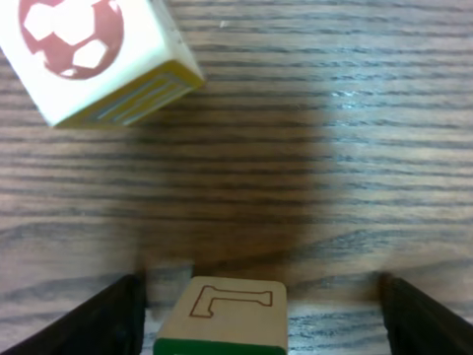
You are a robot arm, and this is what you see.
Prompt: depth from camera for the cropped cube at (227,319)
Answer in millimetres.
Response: about 76 mm

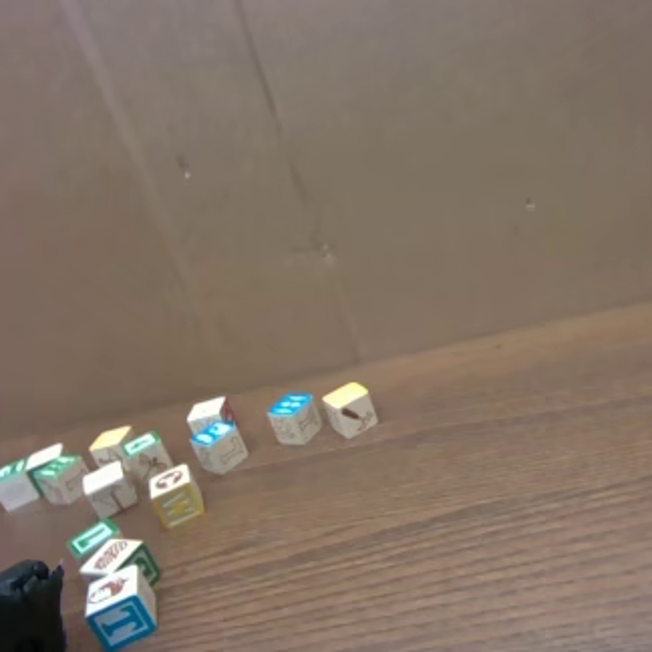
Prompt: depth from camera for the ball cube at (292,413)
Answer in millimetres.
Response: about 527 mm

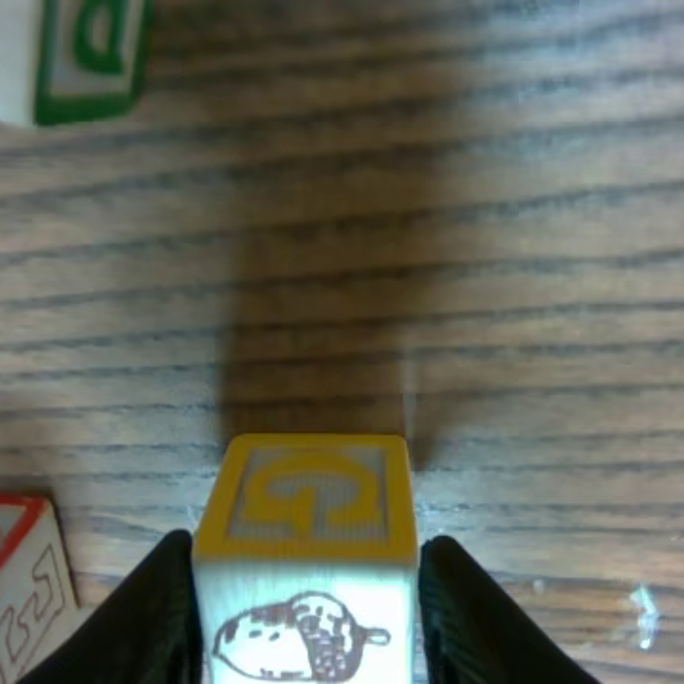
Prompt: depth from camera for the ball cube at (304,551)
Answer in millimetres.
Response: about 79 mm

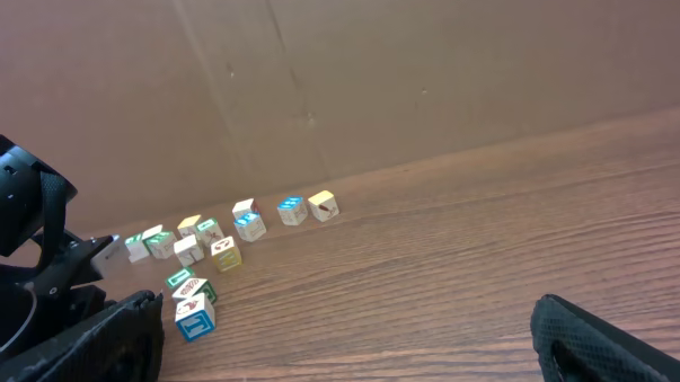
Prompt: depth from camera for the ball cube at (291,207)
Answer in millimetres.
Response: about 527 mm

